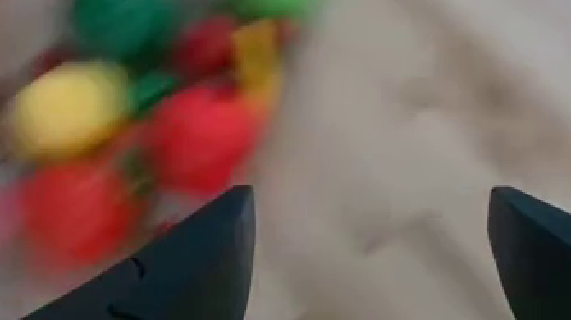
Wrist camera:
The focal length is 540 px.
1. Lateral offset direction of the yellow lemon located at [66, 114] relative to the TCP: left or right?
It's left for the yellow lemon located at [66, 114].
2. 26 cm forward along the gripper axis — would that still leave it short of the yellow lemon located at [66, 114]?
no
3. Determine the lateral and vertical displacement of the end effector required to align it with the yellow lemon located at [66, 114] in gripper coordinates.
Go 14.9 cm left and 3.9 cm down.
